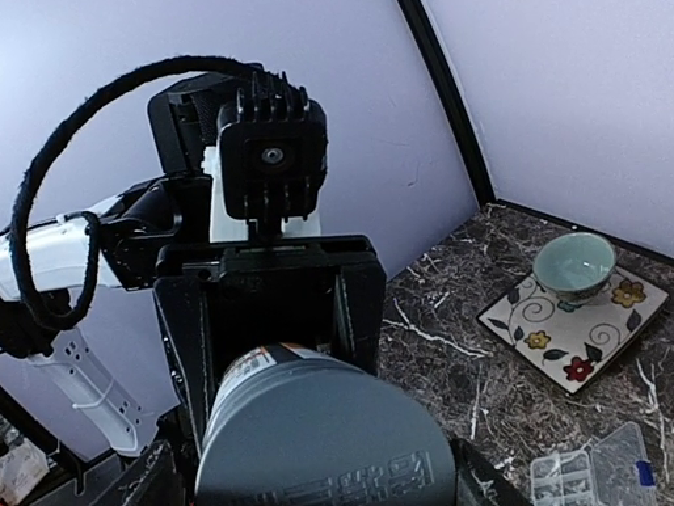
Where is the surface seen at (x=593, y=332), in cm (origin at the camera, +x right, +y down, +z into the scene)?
(33.7, 10.5, 52.0)

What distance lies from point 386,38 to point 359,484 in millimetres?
799

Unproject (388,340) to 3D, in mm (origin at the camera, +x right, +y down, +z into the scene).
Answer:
(83, 139, 706)

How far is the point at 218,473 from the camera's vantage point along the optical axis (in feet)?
0.24

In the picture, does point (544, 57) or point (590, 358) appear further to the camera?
point (544, 57)

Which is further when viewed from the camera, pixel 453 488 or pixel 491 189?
pixel 491 189

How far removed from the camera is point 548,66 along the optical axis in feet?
1.92

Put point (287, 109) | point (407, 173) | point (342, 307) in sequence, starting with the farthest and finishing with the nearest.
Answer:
1. point (407, 173)
2. point (342, 307)
3. point (287, 109)

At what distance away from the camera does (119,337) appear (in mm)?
703

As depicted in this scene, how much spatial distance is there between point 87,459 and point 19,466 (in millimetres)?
191

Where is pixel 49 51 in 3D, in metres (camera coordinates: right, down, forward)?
(-0.420, -0.295, 0.518)

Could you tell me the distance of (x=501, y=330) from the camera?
0.60m

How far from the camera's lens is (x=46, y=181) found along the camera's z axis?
574 mm

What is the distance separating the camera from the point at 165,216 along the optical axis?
0.875ft

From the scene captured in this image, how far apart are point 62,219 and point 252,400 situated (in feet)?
1.05

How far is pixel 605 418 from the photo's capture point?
1.411ft

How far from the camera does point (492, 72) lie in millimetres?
702

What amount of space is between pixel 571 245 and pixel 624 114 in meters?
0.20

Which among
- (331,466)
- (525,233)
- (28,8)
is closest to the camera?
(331,466)

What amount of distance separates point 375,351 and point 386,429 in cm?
9.4

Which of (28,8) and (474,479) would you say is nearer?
(474,479)

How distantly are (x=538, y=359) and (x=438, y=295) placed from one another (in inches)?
9.37

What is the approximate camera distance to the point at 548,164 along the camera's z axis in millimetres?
715
